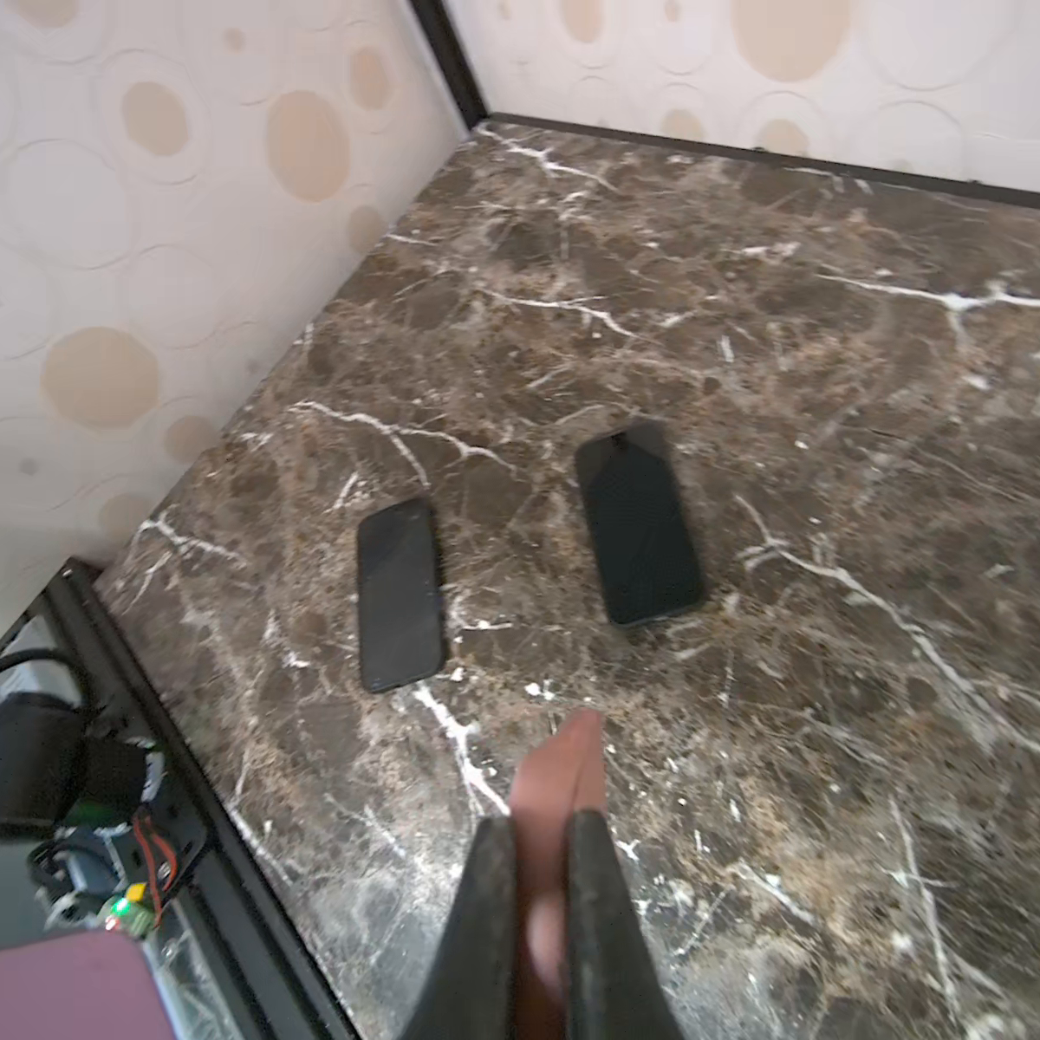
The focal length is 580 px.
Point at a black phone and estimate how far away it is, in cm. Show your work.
Position in the image: (628, 489)
Edge pixels: (610, 434), (661, 617)
Size in pixels = √((661 − 610)² + (617 − 434)²) = 190 px
Physical size ≈ 14.6 cm
Depth = focal length × physical size ÷ size in pixels = 580 × 14.6 ÷ 190 = 44.6 cm
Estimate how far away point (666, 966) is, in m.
0.32
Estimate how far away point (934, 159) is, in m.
0.49
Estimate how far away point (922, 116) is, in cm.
47.7
